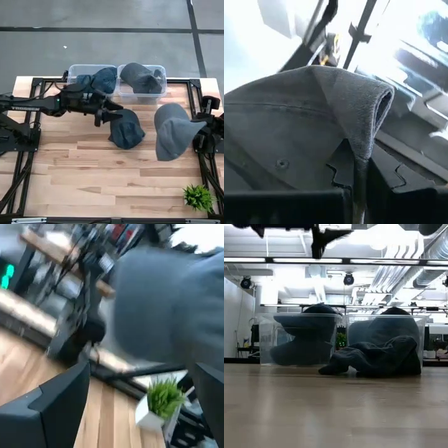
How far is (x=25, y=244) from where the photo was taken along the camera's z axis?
1.451 metres

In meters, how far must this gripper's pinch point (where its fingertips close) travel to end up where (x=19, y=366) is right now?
0.464

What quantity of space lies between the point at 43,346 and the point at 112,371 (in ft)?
0.729

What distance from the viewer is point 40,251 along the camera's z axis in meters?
1.471

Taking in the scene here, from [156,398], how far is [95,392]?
6.88 inches

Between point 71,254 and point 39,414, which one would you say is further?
point 71,254

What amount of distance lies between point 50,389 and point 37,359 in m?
0.517

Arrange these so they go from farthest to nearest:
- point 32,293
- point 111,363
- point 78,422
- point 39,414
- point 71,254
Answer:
1. point 32,293
2. point 71,254
3. point 111,363
4. point 78,422
5. point 39,414

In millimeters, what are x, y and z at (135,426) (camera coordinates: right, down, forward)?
(67, 259, 568)

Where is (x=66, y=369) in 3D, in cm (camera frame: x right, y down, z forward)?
(-13.0, 9.6, 58.9)

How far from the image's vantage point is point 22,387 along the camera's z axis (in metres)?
0.460

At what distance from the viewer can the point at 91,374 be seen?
2.037 ft

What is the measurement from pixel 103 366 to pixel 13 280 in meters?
1.336

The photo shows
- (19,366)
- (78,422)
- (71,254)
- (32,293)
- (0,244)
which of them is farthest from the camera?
(0,244)

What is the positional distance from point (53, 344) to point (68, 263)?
1.115m

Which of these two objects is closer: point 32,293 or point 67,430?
point 67,430

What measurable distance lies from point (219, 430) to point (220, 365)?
18.4cm

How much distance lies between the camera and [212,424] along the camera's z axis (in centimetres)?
8.5

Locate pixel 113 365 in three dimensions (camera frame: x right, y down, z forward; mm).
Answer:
(7, 108, 737)

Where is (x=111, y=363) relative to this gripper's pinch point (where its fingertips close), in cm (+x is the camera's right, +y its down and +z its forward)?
(-2.1, 8.1, 62.9)

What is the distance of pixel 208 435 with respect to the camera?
74.6cm

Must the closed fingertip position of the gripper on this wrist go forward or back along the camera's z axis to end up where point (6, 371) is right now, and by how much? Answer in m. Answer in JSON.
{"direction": "forward", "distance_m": 0.362}

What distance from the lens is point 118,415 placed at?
1.851ft

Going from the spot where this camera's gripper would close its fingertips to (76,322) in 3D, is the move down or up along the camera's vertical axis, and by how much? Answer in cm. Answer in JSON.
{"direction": "up", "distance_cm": 5.6}

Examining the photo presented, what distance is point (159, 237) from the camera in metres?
0.347

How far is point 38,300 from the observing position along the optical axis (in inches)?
97.62

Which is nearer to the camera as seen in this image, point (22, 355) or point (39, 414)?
point (39, 414)
